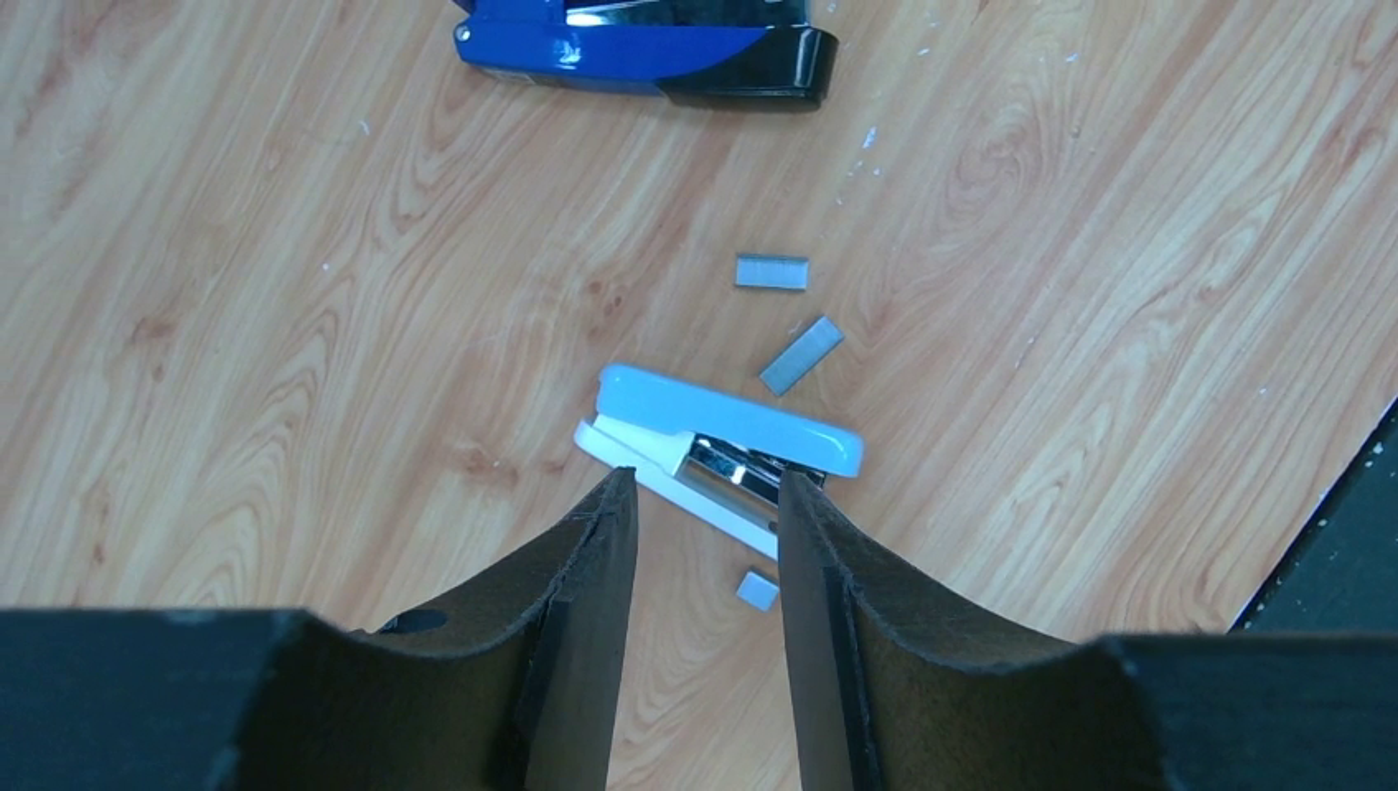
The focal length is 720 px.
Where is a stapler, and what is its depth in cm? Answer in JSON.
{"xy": [721, 53], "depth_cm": 26.0}
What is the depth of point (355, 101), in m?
0.31
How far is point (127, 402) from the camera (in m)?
0.34
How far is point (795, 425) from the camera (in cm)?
25.9
